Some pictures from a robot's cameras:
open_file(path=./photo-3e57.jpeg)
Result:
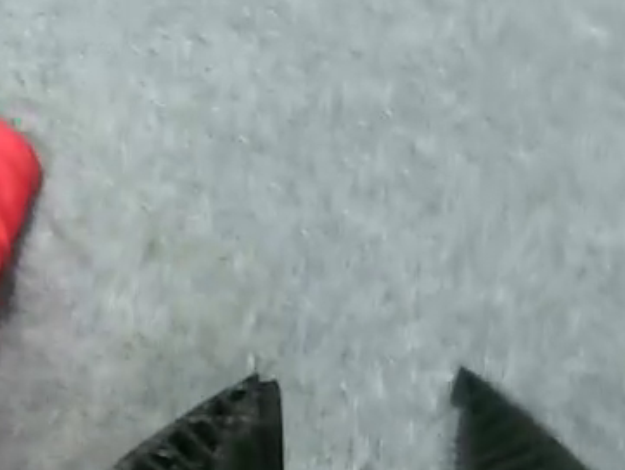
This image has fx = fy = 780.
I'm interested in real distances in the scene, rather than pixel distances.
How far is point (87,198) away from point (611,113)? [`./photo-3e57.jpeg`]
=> 21.3 cm
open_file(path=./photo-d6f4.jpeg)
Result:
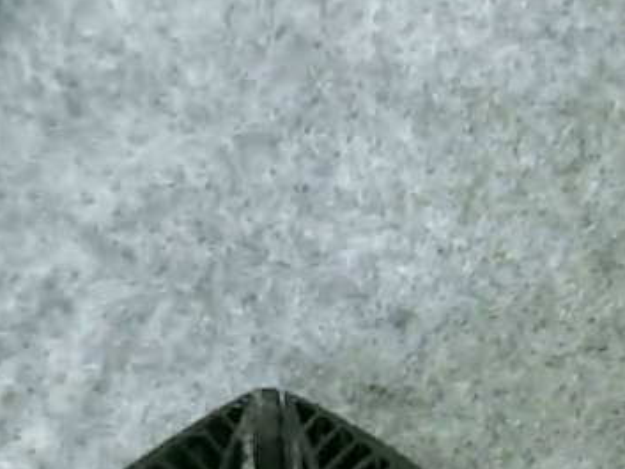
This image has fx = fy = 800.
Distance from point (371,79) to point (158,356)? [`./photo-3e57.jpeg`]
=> It comes to 14.0 cm.
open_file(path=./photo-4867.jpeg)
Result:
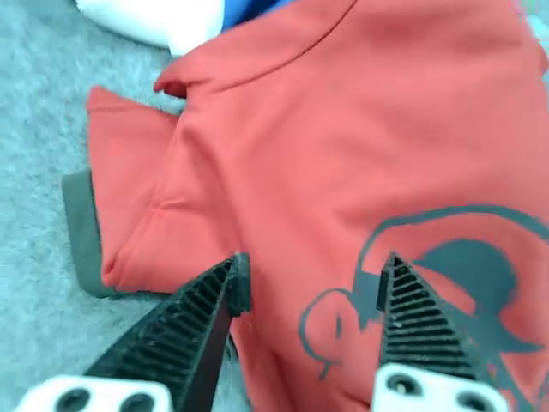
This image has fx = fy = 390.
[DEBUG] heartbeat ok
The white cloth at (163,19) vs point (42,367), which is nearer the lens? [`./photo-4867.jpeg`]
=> It's point (42,367).
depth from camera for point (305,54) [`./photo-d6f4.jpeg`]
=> Close to 13.6 cm.
